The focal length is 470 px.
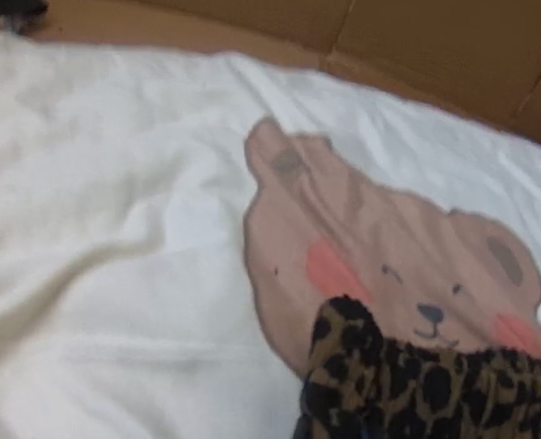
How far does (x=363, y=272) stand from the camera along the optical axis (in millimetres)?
217

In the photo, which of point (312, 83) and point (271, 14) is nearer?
point (312, 83)

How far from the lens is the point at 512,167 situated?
361 mm

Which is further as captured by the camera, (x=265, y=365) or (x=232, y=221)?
(x=232, y=221)

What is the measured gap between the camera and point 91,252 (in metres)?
0.179

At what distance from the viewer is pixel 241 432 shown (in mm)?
149

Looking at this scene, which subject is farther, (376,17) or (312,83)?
(376,17)

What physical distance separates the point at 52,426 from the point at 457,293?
201 mm

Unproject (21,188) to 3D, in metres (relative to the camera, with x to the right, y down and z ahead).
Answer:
(-0.112, -0.019, 0.190)

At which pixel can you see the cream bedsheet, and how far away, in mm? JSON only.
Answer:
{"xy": [54, 188], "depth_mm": 196}

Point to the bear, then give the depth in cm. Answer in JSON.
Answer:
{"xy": [390, 251], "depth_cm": 23.3}

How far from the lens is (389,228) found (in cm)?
24.5

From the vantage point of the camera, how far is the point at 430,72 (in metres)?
0.431

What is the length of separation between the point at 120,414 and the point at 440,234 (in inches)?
7.87

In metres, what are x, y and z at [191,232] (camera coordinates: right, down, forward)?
(-0.035, 0.005, 0.202)

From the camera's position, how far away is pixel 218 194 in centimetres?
22.2

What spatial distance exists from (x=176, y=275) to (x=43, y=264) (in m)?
0.055

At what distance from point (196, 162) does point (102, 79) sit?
0.093m

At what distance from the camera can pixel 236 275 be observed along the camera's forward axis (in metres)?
0.194
